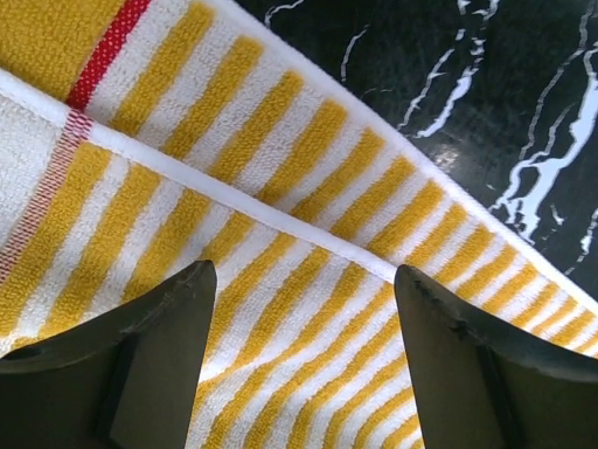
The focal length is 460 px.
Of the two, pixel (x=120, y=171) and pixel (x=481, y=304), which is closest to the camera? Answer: Pixel (x=120, y=171).
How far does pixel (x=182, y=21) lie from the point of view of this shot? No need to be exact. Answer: 12 centimetres.
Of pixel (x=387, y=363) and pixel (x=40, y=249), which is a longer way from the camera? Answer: Pixel (x=387, y=363).
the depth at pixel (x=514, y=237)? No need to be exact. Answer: 18 centimetres.
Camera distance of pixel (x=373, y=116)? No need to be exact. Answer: 14 centimetres.
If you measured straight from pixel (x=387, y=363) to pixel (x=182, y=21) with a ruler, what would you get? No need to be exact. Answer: 15 centimetres.
